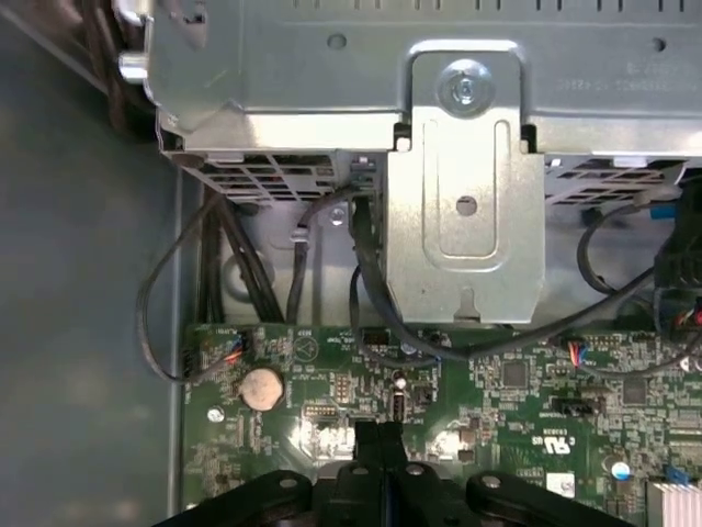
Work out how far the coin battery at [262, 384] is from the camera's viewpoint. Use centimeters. Looks like 20.8 centimeters.
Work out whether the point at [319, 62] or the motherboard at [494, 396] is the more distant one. The motherboard at [494, 396].
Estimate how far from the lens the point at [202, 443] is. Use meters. Looks like 0.213 meters.
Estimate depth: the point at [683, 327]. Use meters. The point at [683, 327] sits about 0.205 meters away.
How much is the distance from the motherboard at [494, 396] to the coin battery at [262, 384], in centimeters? roughly 11.2 centimeters
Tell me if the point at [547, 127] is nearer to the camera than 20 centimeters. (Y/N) Y
